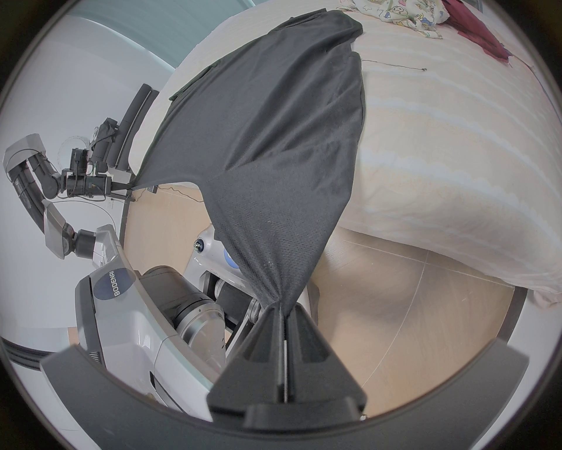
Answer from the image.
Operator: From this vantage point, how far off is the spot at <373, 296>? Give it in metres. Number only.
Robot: 0.448
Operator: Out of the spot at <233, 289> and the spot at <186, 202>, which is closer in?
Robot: spot at <233, 289>
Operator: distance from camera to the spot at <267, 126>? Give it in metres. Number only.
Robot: 0.170
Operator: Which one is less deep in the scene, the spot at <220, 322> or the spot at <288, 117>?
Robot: spot at <288, 117>
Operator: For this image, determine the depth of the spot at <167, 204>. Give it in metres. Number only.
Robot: 1.100
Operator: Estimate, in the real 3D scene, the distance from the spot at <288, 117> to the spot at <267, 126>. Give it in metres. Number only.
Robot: 0.029
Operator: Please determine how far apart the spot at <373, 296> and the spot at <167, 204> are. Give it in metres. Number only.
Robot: 1.498
